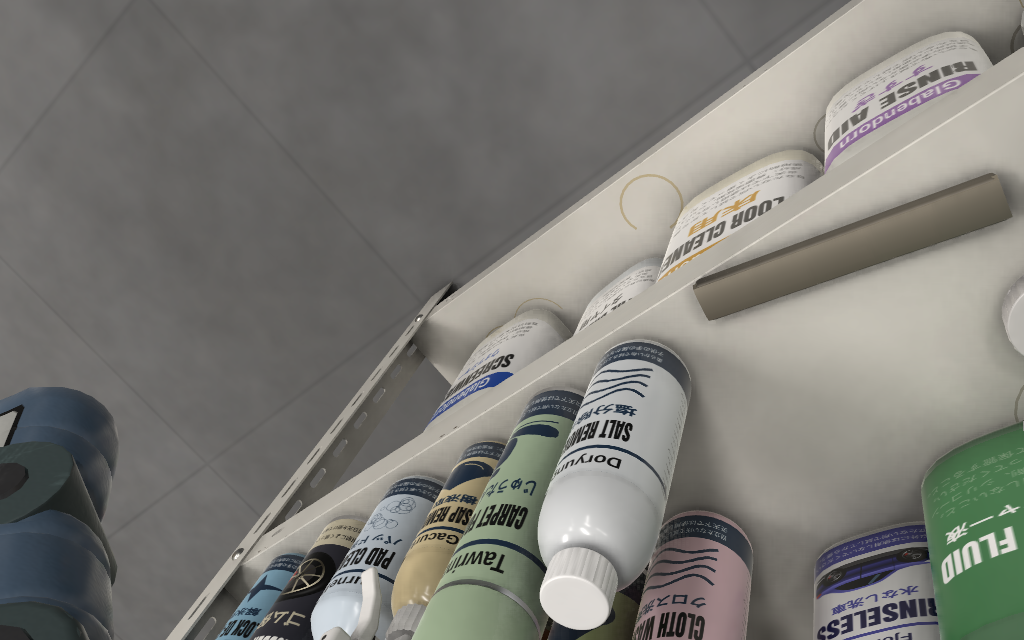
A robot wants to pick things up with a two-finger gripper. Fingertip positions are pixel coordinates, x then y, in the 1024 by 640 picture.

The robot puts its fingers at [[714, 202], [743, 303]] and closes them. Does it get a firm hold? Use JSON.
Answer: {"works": false, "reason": "off_balance"}

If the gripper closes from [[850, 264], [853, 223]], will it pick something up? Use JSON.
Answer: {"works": false, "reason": "too_narrow"}

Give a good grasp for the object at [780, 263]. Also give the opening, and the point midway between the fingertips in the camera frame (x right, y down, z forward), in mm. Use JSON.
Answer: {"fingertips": [[824, 210], [857, 284]], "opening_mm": 46, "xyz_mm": [174, -38, 508]}

